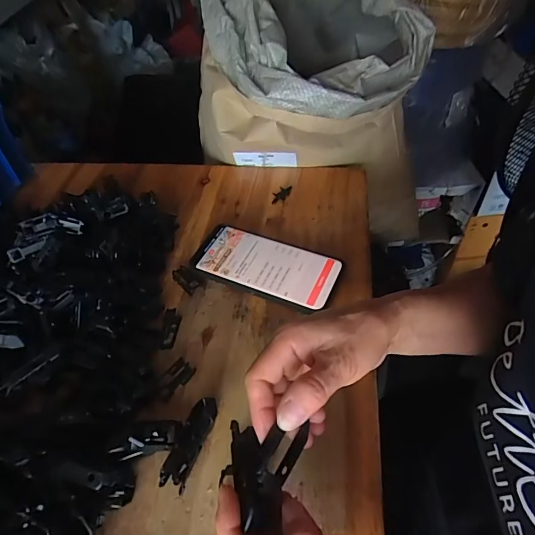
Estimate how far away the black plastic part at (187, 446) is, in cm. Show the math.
Edges: (204, 397), (163, 486)
Physical size parallel to the image plane: about 8.0 cm
Apparent size = sqrt((204 - 163)^2 + (486 - 397)^2) = 98 px
Focal length: about 410 px
Distance = focal length * physical size / apparent size = 410 * 8.0 / 98 = 33.5 cm
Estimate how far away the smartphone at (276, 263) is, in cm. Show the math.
Edges: (201, 245), (334, 287)
Physical size parallel to the image plane: about 15.8 cm
Apparent size = sqrt((334 - 201)^2 + (287 - 245)^2) = 139 px
Distance = focal length * physical size / apparent size = 410 * 15.8 / 139 = 46.6 cm
